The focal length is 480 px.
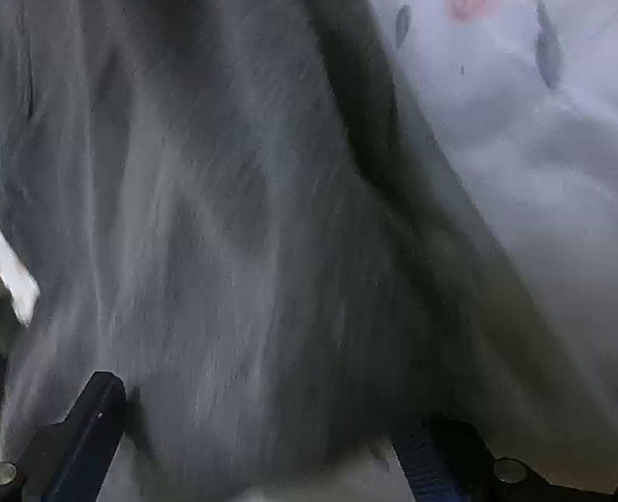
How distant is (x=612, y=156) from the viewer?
0.246ft

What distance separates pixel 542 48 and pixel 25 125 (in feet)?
0.936

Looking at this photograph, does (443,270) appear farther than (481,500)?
Yes

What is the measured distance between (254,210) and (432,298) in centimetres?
4.5

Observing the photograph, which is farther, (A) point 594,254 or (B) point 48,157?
(B) point 48,157

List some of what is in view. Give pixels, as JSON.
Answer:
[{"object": "pants", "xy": [182, 146]}]

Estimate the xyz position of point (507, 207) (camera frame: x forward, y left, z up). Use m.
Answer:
(0.095, -0.042, 0.009)

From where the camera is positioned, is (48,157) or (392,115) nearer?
(392,115)

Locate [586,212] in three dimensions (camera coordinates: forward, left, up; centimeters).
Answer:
(8.2, -5.5, 0.8)

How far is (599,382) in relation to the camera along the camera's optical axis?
3.56 inches

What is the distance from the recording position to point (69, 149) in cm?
20.9

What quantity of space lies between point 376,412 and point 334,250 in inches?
1.37

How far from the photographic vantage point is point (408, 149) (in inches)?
4.30

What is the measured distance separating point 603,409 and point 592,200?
0.051 m

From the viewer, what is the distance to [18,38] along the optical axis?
22.8cm

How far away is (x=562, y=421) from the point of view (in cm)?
10.1

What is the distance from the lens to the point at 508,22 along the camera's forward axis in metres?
0.084

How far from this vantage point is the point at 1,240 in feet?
1.426
